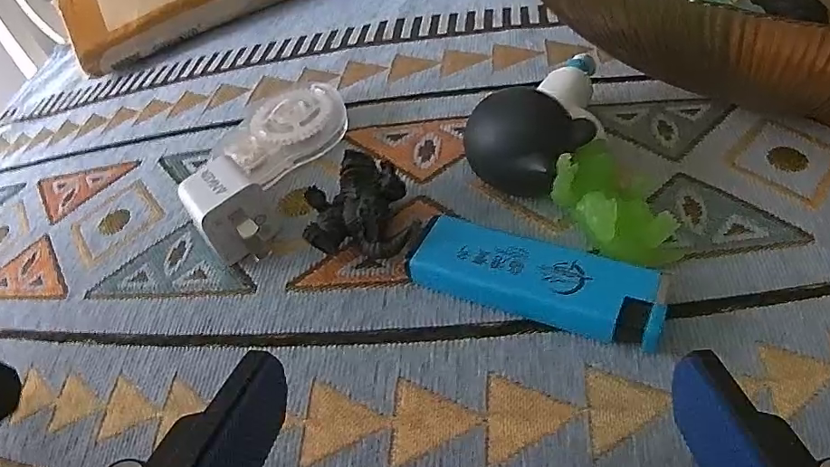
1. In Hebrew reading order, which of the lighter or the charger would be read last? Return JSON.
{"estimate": "the charger"}
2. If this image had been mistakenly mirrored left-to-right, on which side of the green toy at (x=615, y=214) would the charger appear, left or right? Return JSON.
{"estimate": "right"}
